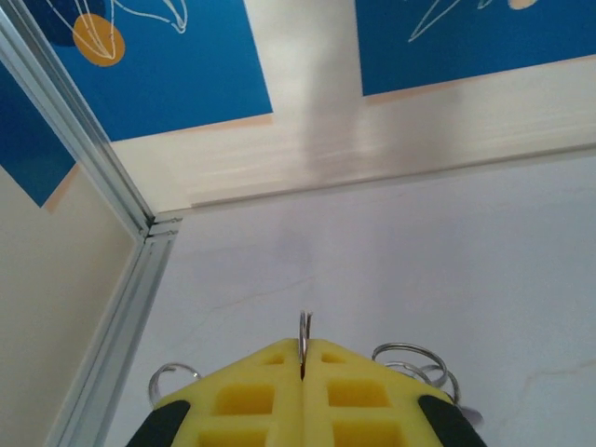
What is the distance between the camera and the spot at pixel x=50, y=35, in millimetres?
439 mm.

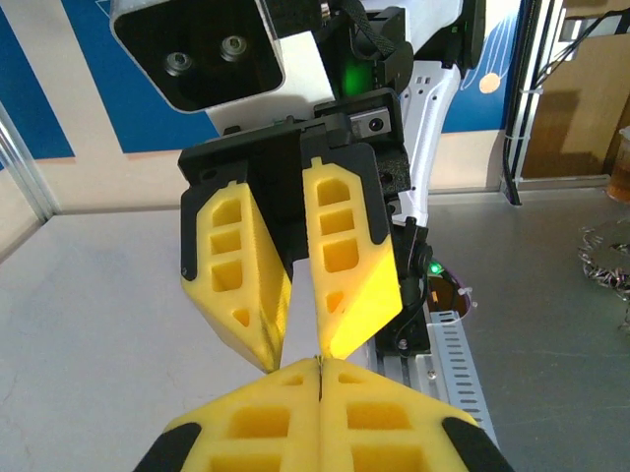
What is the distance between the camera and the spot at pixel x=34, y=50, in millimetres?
705 mm.

